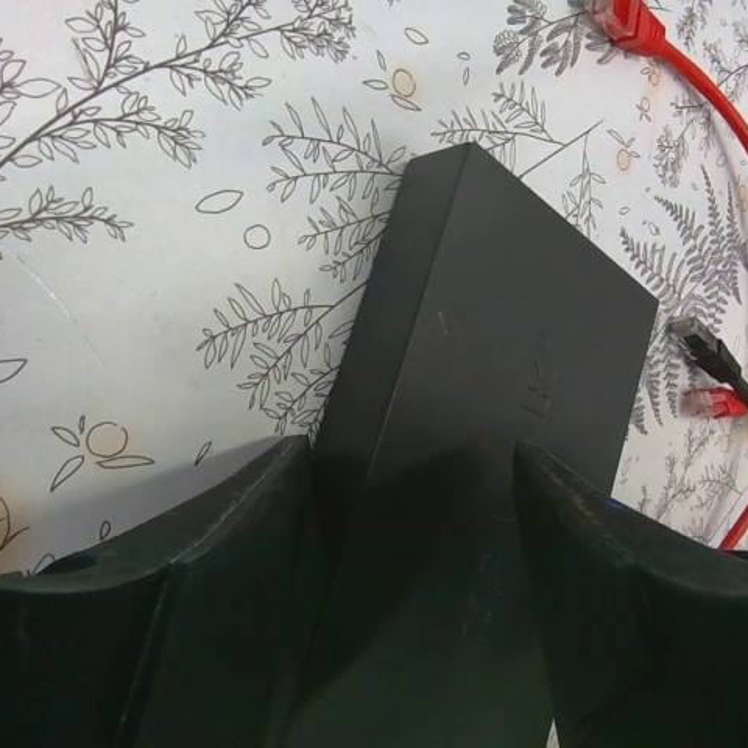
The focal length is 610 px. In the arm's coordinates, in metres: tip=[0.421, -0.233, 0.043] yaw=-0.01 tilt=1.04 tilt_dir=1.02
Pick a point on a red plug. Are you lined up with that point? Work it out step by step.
Red plug: pixel (644, 24)
Spot straight below the gripper: (410, 453)
Error right in the picture ≈ 0.109 m
Error up in the picture ≈ 0.141 m
Picture right, in the arm's axes = (cos(yaw), sin(yaw)) = (cos(-0.01), sin(-0.01)) = (1.000, -0.010)
Picture up, in the arm's axes = (-sin(yaw), cos(yaw)) = (0.010, 1.000)
Move = error right × picture right + error up × picture up = 0.109 × (1.000, -0.010) + 0.141 × (0.010, 1.000) = (0.110, 0.140) m
New position = tip + move = (0.421, -0.233) + (0.110, 0.140) = (0.531, -0.093) m
Length of the move = √(0.110² + 0.140²) = 0.178 m
Lined up (within 0.02 m)? 0.178 ≥ 0.02, so no
